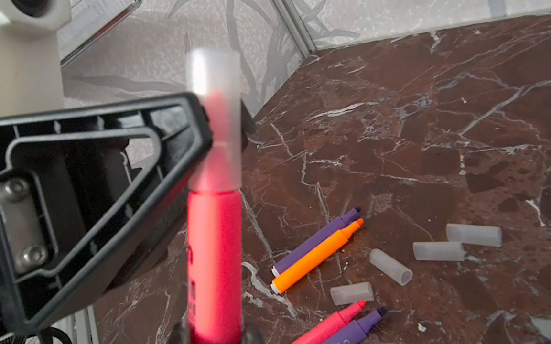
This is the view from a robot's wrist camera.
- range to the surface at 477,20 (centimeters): 57.8
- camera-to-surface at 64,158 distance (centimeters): 10.2
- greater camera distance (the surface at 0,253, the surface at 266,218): surface at 266,218
